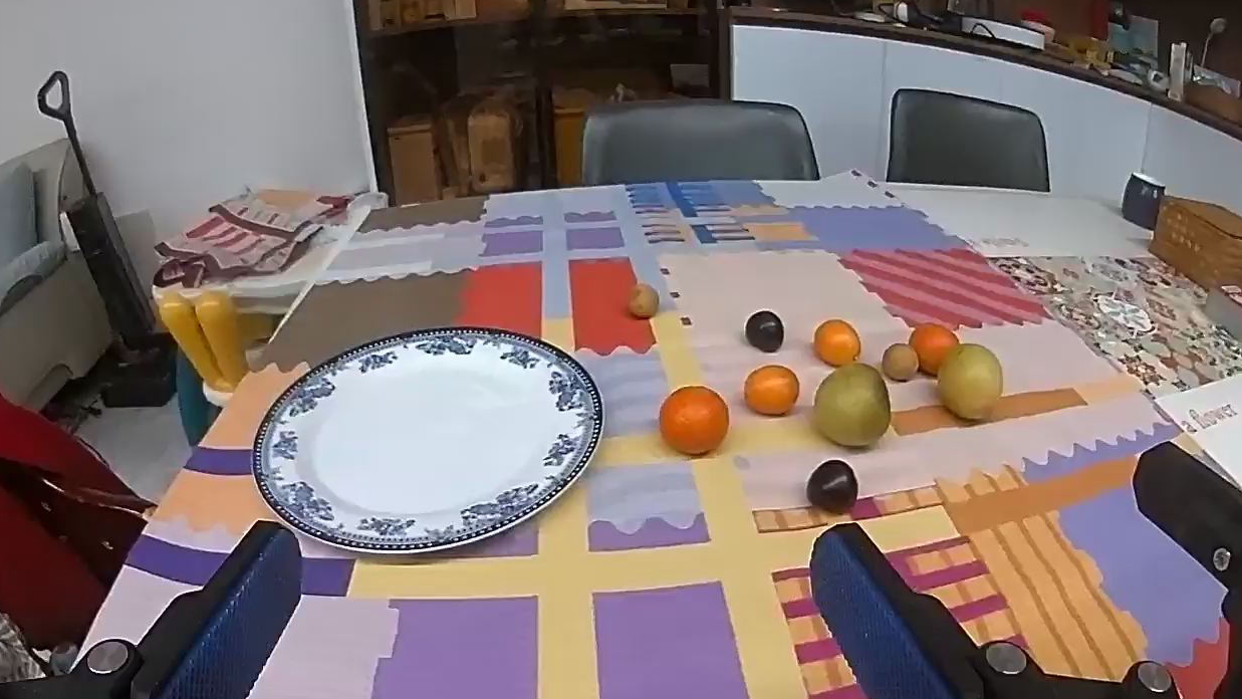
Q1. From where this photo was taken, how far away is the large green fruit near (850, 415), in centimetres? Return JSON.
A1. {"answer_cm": 31.8}

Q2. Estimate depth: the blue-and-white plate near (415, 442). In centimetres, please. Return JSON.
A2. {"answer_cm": 36.8}

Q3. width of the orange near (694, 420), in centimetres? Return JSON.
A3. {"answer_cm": 3.9}

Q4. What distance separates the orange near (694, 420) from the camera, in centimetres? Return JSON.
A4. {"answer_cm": 33.2}

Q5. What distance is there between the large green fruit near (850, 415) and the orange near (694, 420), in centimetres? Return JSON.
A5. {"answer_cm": 9.1}

